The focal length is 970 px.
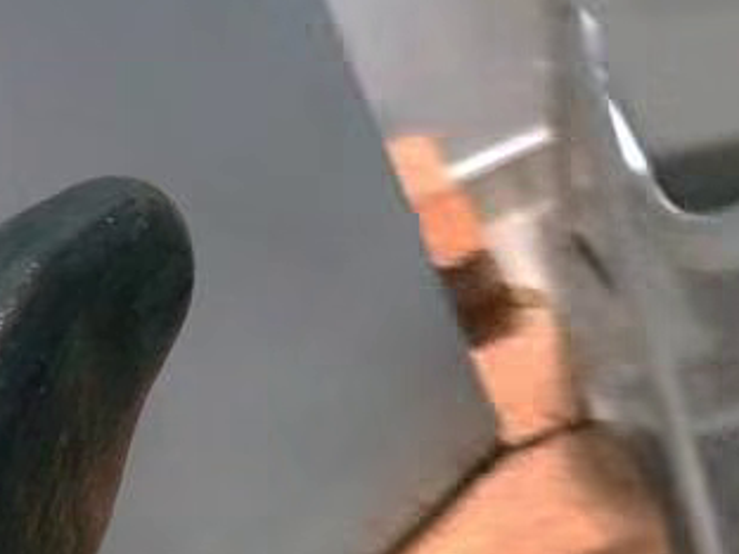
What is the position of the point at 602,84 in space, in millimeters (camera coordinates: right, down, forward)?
(116, -96, 469)

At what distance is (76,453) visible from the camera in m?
0.081

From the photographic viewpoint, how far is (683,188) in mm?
542

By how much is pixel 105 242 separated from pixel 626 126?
45.6 centimetres

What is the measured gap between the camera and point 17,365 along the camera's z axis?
7.0 cm

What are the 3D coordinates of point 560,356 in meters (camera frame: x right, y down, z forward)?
(0.155, 0.064, 0.789)

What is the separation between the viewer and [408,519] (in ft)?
2.444

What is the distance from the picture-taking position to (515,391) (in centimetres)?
77.6

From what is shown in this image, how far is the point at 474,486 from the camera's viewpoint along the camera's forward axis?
73.0 cm

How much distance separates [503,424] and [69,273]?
2.291 ft

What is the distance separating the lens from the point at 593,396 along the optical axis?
757 millimetres

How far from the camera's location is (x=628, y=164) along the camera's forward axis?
1.550 ft

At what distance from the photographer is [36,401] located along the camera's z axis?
71 millimetres

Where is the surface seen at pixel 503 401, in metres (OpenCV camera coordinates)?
(0.105, 0.097, 0.770)
